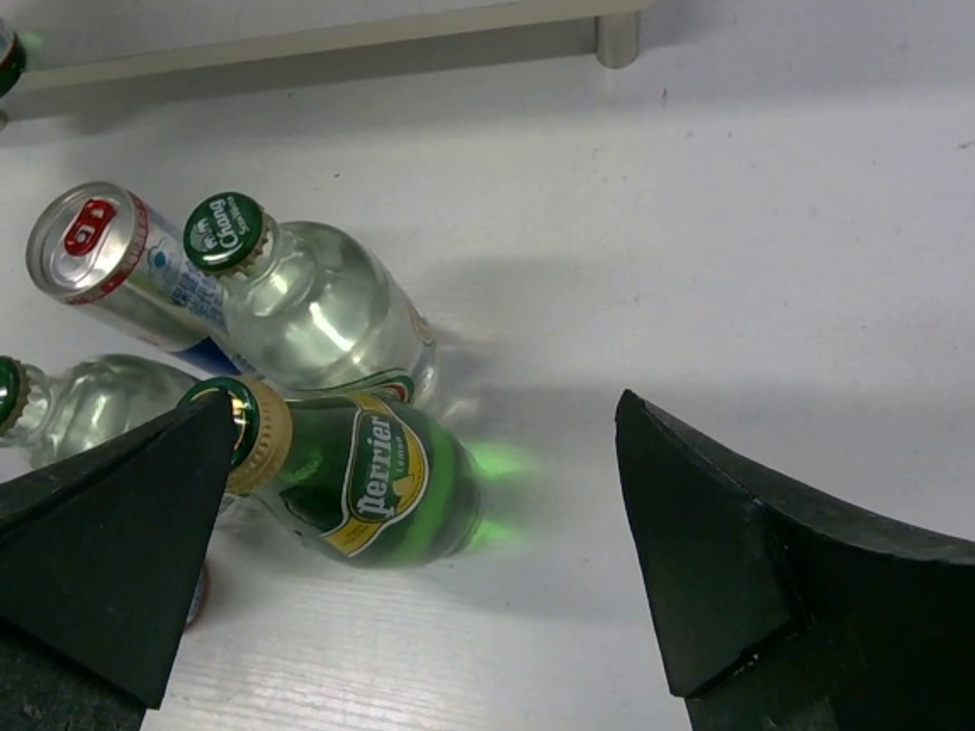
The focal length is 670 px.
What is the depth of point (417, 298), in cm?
36.8
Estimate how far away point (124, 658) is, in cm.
10.1
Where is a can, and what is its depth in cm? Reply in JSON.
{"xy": [104, 255], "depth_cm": 25.9}
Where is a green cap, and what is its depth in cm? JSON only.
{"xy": [225, 226], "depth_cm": 20.2}
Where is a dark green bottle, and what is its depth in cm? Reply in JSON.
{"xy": [357, 470], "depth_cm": 20.2}
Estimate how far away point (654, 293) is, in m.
0.34
